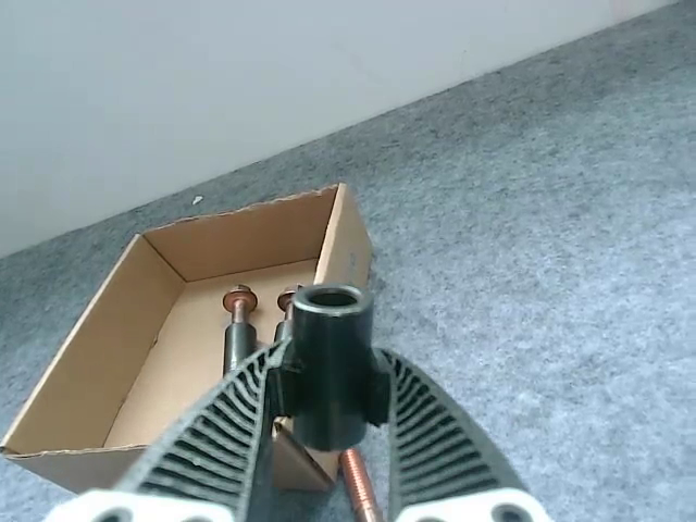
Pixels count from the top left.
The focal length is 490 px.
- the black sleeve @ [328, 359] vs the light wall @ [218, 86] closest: black sleeve
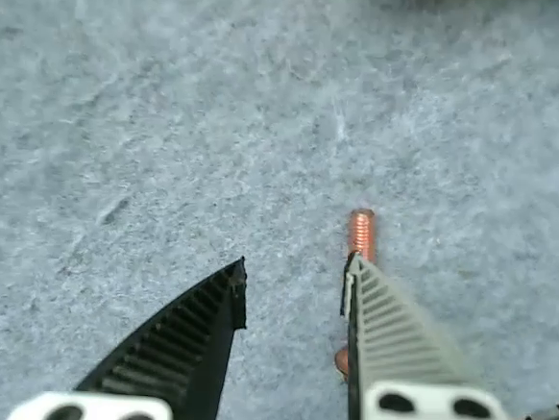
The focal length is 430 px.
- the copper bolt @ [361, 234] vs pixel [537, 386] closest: copper bolt @ [361, 234]
